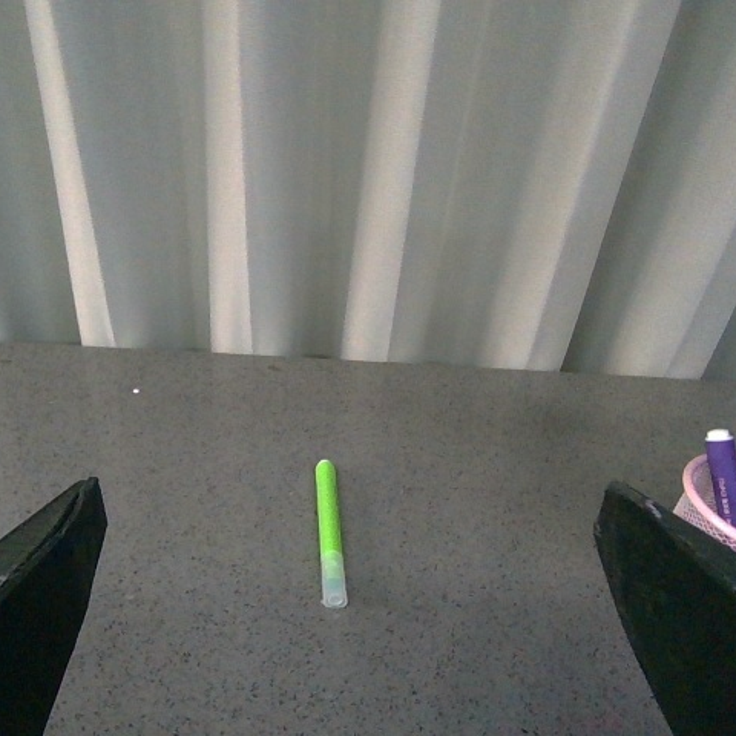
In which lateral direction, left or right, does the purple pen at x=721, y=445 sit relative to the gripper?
Should be right.
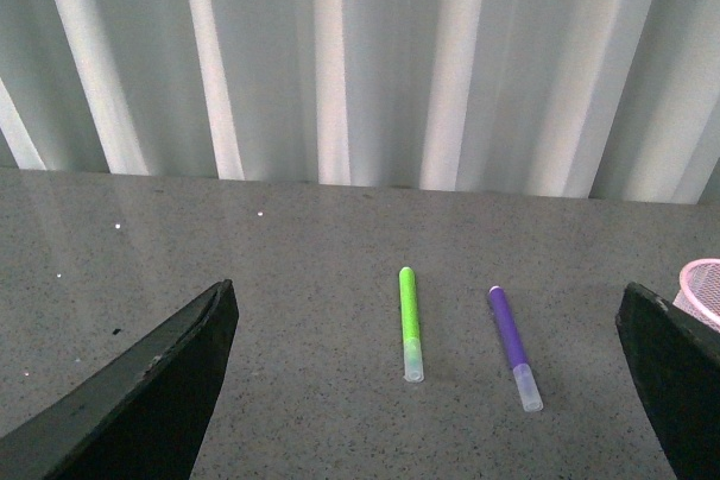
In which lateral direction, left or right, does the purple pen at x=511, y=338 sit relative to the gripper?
Should be right.
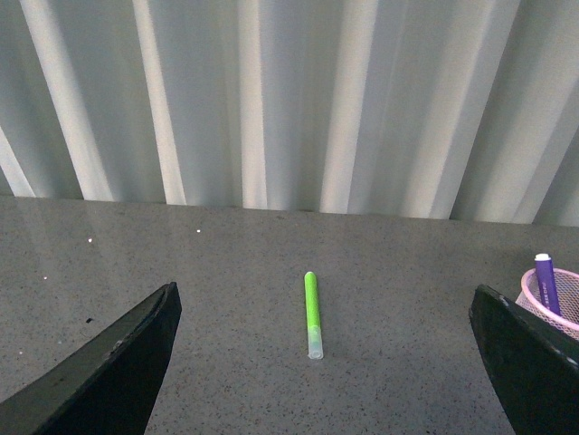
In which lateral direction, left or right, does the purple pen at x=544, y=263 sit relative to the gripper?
Should be right.
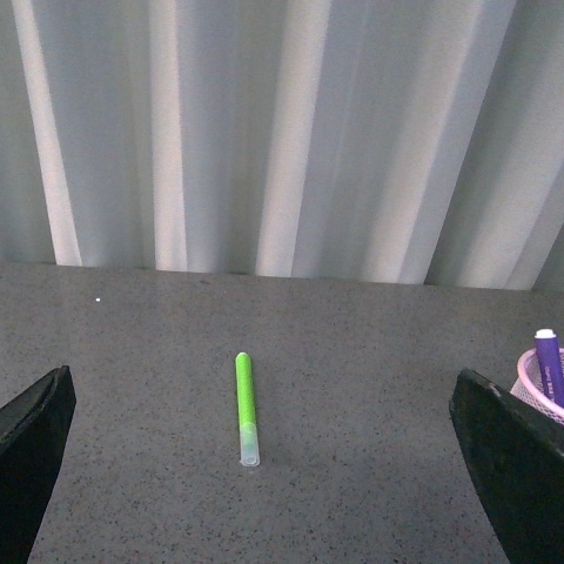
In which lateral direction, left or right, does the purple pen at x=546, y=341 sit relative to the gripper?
Should be right.
